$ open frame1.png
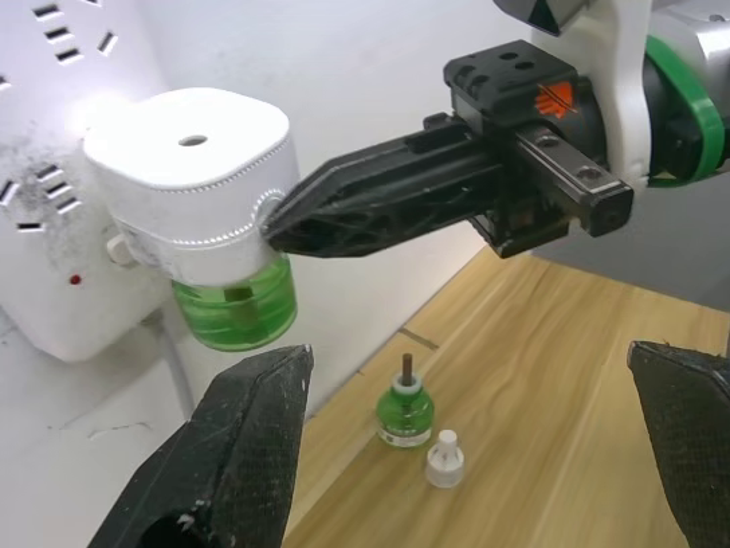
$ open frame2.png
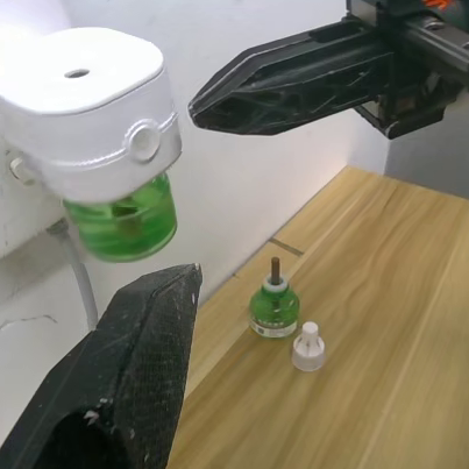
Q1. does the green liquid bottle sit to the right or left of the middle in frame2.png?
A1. left

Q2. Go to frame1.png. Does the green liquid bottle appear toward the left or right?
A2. left

